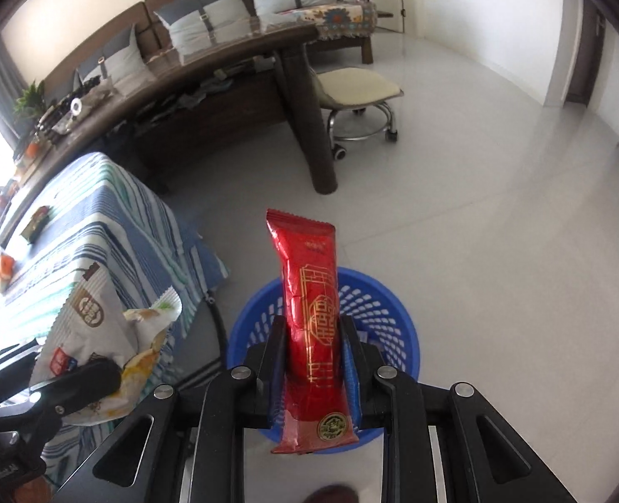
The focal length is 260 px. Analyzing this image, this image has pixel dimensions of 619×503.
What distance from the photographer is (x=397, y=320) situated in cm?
32.2

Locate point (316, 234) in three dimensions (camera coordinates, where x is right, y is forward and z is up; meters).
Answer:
(0.004, 0.135, 0.009)

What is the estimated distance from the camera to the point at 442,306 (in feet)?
1.74

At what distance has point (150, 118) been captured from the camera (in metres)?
0.70

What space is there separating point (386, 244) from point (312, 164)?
29.1 centimetres

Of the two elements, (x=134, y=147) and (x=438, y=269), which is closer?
(x=438, y=269)

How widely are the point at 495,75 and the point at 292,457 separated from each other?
229.1 centimetres

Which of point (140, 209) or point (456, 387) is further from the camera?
point (140, 209)

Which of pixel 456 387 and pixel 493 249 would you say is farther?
pixel 493 249

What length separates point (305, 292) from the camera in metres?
0.11

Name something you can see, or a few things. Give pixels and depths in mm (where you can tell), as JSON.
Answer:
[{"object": "red wrapper", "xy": [308, 307], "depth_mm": 106}, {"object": "dark wooden desk", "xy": [238, 66]}]

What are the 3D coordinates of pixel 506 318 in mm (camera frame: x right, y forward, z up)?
(481, 475, -161)

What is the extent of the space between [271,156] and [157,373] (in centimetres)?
78.4

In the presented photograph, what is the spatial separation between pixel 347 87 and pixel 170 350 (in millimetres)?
824

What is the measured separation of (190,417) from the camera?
0.06 metres

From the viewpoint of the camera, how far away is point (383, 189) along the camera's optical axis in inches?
28.46

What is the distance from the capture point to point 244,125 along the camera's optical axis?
789mm

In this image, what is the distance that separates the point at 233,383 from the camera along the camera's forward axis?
0.07m
